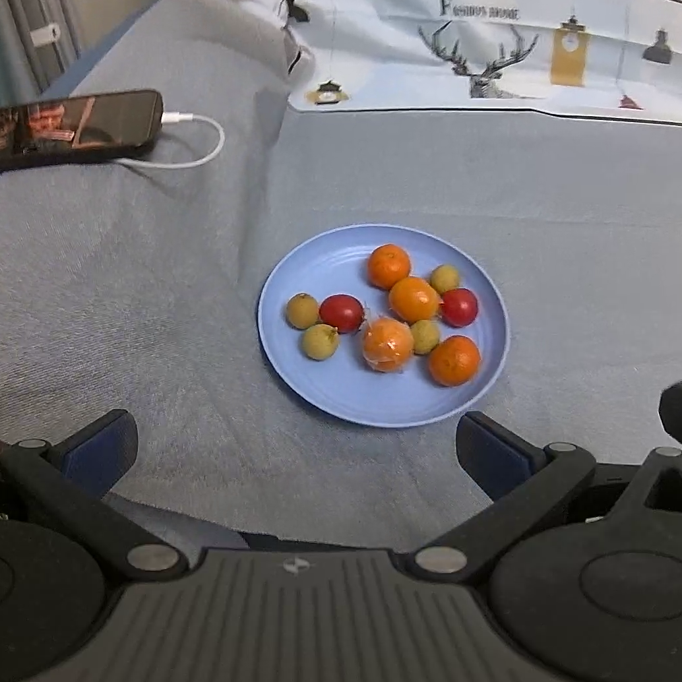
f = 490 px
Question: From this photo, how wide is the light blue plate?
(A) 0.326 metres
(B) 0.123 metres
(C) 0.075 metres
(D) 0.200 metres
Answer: (D) 0.200 metres

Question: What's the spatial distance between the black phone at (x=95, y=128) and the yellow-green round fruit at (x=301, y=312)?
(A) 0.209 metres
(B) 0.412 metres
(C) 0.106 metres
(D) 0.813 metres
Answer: (A) 0.209 metres

